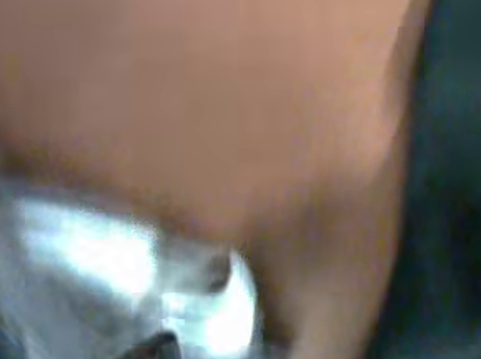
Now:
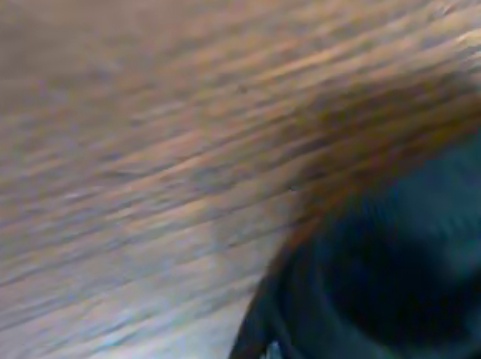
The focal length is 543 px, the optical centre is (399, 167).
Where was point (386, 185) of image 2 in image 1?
out of view
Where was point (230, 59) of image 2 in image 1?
out of view
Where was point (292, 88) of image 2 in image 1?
out of view
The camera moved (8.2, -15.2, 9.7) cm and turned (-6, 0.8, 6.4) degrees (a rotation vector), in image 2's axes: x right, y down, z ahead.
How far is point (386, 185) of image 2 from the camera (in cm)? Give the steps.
In image 1: out of view, so can't triangulate
Depth: about 9.7 cm
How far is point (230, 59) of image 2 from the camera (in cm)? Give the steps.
In image 1: out of view, so can't triangulate
Depth: about 9.2 cm
